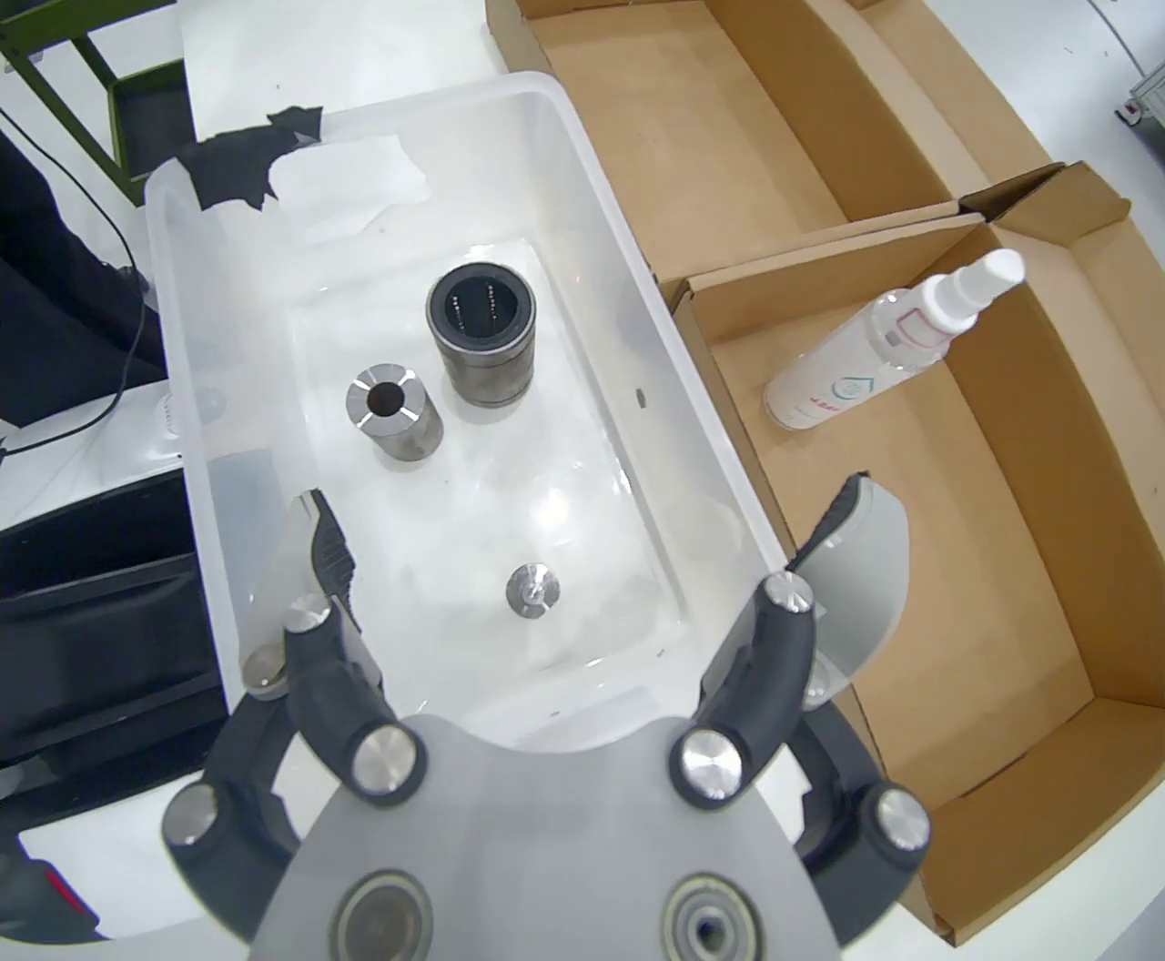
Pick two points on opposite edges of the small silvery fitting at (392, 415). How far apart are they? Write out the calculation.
Actual size ≈ 3.6 cm
Edges: (372, 439), (421, 383)
Size in pixels = √((421 − 372)² + (439 − 383)²) = 74 px
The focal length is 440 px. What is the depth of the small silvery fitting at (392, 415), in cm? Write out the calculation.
Depth = focal length × actual size / size in pixels = 440 × 3.6 / 74 = 21.4 cm
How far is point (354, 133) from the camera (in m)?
0.20
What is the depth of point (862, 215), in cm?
30.0
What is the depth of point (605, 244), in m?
0.20
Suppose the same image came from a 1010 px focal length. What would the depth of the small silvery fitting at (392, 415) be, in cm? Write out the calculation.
Depth = focal length × actual size / size in pixels = 1010 × 3.6 / 74 = 49.1 cm
